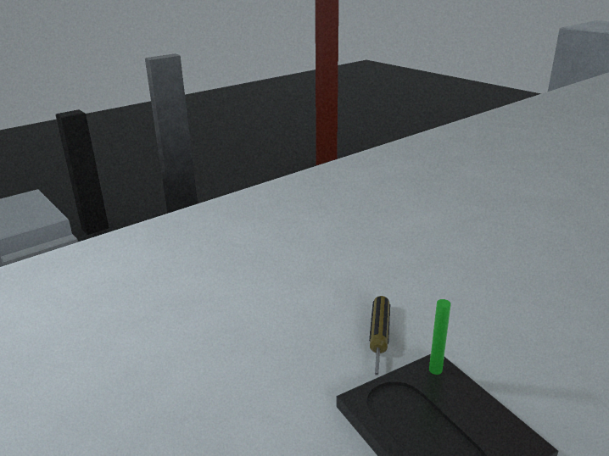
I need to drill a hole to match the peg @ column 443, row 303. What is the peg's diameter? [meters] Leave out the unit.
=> 0.010
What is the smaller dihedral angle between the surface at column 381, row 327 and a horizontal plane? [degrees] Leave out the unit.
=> 9
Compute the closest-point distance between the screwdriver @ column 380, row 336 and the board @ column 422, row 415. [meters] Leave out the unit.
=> 0.005
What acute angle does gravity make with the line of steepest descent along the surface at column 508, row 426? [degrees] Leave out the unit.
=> 90
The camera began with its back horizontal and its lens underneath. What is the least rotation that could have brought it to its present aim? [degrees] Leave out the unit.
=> 62
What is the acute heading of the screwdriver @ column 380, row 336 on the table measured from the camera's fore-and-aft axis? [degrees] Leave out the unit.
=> 10
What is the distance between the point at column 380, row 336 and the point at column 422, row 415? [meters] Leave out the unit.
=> 0.085
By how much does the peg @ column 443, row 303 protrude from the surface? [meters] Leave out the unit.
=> 0.065
